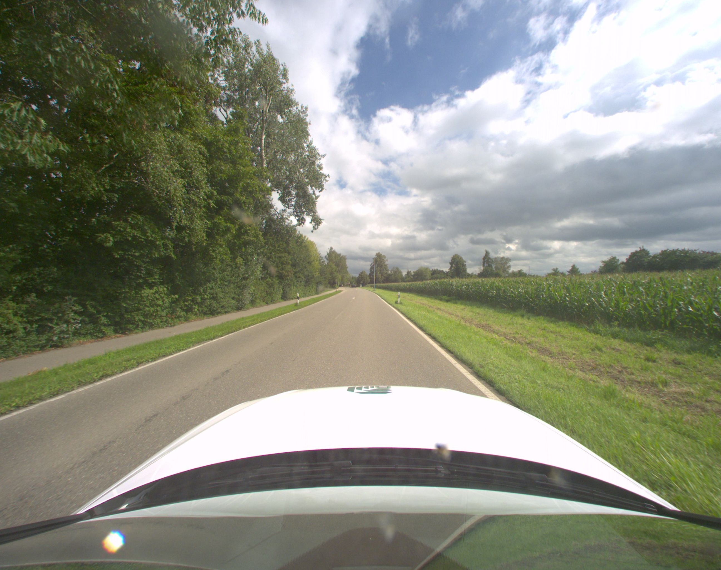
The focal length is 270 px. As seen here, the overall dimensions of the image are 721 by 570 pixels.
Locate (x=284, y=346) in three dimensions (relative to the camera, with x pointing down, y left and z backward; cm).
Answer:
(158, 206, -682)

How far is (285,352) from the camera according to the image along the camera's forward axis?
627 cm

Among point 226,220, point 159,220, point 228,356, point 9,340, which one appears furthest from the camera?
point 226,220

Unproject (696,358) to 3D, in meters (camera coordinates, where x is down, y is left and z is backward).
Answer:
(1.59, -7.06, -5.76)

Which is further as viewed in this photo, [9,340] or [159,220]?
[159,220]

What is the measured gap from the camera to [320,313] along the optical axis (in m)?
14.9

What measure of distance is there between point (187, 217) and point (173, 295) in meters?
5.79

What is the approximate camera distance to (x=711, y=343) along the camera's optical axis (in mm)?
6261

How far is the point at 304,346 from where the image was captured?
6.74m

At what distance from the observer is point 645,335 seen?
24.5 feet

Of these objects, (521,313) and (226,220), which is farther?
(226,220)

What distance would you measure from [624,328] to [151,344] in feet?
47.1

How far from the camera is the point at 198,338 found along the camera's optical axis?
26.0 ft

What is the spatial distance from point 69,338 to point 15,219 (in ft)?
12.6

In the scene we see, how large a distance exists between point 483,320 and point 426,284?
27257 mm

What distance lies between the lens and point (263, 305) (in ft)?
85.5

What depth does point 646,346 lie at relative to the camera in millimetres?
6923

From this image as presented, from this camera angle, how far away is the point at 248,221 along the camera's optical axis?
1443cm

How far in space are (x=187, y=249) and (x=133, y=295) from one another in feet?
18.4

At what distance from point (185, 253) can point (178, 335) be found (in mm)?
8972

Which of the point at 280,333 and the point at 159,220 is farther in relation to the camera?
the point at 159,220

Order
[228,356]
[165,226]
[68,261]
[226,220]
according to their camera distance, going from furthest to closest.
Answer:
[226,220], [165,226], [68,261], [228,356]

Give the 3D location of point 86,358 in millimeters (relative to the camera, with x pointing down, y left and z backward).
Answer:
(1865, 7065, -6820)
